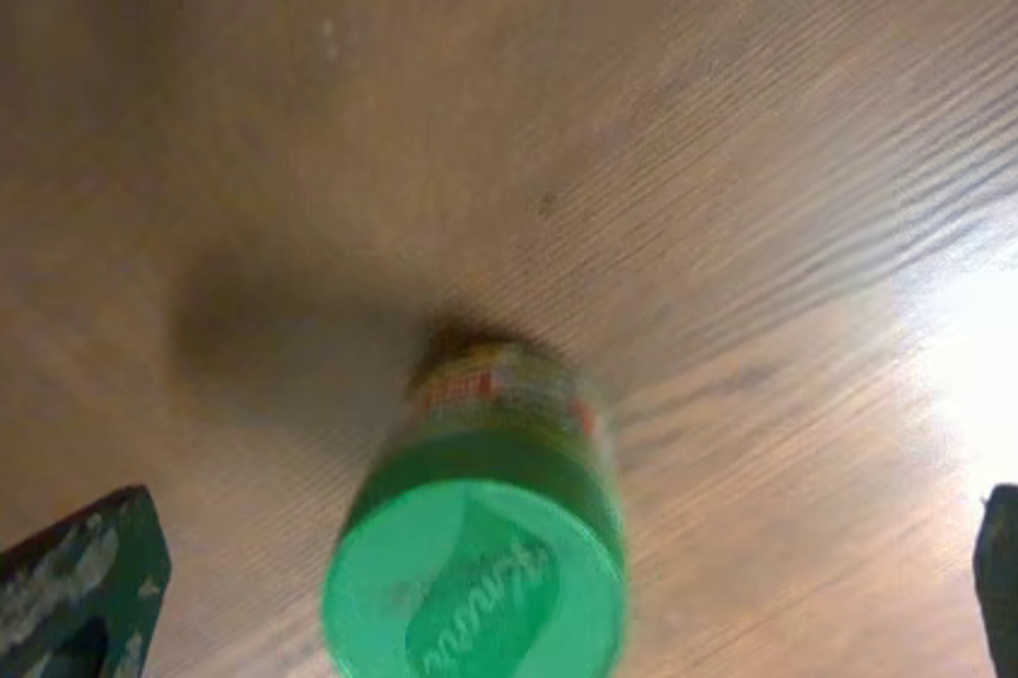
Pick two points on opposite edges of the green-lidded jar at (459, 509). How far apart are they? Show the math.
Actual span ≈ 5.8 cm
Opposite edges: (350, 509), (616, 509)
Apparent span = 616 − 350 = 266 px
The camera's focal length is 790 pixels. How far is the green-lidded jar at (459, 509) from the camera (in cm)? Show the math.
Distance = focal length × actual span / apparent span = 790 × 5.8 / 266 = 17.2 cm
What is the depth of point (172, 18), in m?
0.22
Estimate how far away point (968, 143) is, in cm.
23.0
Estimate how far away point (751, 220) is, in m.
0.23
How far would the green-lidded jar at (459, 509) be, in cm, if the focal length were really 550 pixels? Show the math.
Distance = focal length × actual span / apparent span = 550 × 5.8 / 266 = 12.0 cm
